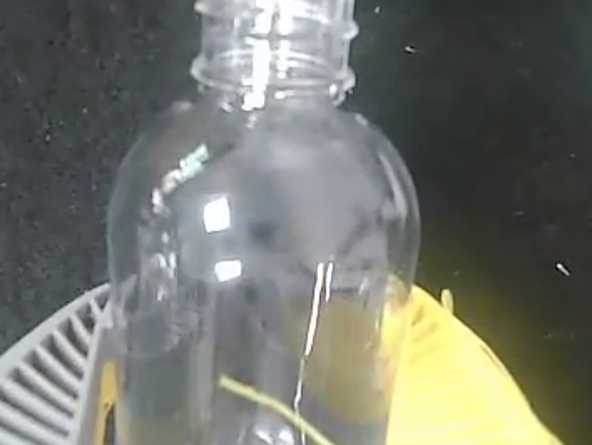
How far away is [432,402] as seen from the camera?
106 mm

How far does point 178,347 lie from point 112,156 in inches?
2.52

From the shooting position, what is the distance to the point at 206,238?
0.100m

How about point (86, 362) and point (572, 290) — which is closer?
point (86, 362)

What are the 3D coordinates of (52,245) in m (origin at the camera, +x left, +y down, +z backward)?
(0.051, 0.005, -0.156)

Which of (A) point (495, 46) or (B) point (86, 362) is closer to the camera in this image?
(B) point (86, 362)

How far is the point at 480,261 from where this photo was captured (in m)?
0.156

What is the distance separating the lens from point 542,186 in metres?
0.155

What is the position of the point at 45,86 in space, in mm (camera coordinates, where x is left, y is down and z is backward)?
(52, -28, -153)

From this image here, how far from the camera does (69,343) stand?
110 mm

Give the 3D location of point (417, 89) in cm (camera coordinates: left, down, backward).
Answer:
(-2.4, -2.7, -15.4)

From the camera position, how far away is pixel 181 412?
104 millimetres

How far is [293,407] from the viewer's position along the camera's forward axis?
0.101m

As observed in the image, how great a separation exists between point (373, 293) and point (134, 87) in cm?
7.5

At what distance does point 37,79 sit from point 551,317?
115mm

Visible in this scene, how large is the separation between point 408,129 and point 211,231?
6.7 centimetres

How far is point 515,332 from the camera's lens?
0.516ft

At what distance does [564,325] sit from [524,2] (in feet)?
0.212

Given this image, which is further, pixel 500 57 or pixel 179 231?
pixel 500 57

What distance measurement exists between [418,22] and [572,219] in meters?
0.050

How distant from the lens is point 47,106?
154mm
